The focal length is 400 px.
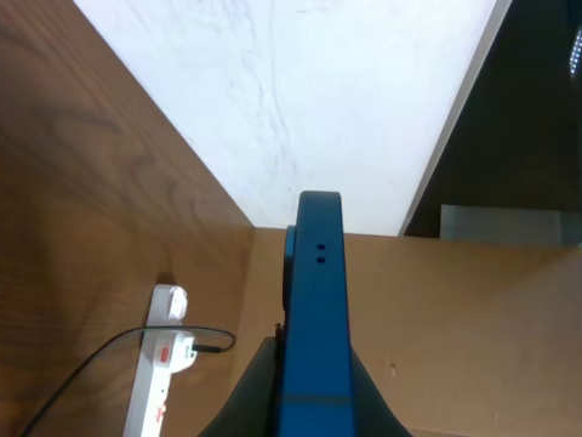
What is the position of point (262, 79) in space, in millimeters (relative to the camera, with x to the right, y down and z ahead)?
(-30, -149, 424)

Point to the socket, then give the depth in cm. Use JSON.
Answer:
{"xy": [159, 372], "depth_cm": 51.2}

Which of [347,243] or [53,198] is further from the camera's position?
[347,243]

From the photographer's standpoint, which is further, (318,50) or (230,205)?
(230,205)

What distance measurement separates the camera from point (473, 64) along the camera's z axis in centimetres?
37.2

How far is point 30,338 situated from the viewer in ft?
1.107

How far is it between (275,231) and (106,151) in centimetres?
62.2

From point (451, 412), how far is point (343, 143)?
0.598 m

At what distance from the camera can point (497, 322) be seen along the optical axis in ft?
2.643

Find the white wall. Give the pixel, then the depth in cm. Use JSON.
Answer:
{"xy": [307, 98], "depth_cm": 44.8}

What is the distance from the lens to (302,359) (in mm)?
70

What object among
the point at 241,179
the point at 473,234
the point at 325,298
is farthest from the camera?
the point at 473,234

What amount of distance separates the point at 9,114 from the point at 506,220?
93.8 cm

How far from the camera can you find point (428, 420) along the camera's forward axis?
77.7 cm

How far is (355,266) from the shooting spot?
92.4 centimetres

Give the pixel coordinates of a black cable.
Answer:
[101,348]

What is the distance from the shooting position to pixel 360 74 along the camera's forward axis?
396 mm

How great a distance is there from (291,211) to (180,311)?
14.86 inches

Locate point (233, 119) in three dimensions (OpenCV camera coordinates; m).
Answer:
(-0.074, -0.128, 0.515)

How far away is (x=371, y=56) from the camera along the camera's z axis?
1.212ft
